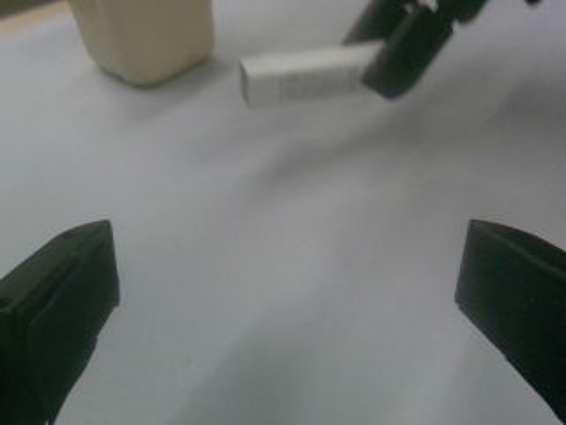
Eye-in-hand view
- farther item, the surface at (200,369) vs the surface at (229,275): surface at (229,275)
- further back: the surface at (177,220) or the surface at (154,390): surface at (177,220)
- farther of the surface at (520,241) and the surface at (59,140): surface at (59,140)
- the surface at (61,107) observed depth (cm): 25.9
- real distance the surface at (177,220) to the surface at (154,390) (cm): 8.3
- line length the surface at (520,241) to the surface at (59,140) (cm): 25.0
